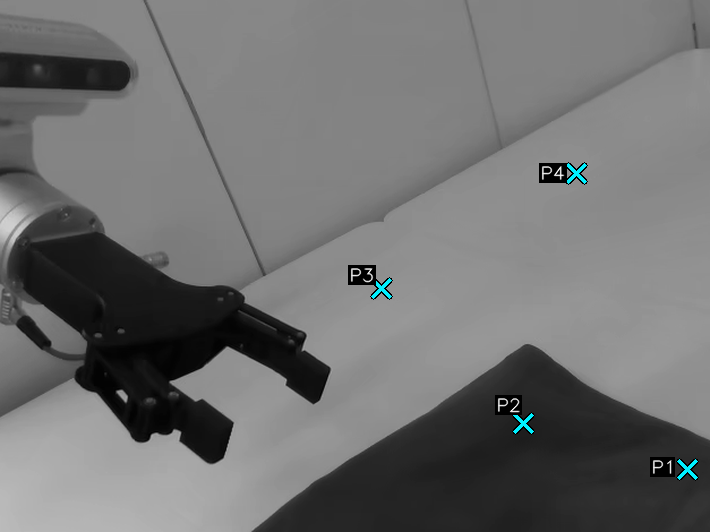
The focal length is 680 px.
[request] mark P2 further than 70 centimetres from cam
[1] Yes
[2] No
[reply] [2] No
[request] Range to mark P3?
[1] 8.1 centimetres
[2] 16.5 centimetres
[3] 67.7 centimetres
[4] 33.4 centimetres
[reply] [3] 67.7 centimetres
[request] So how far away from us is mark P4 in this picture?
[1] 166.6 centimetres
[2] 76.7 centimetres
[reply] [2] 76.7 centimetres
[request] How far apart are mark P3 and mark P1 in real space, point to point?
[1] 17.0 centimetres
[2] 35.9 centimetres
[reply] [2] 35.9 centimetres
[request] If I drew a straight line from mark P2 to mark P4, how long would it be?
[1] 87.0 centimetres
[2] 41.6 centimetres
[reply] [2] 41.6 centimetres
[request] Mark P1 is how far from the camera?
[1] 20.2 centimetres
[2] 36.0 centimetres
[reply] [2] 36.0 centimetres
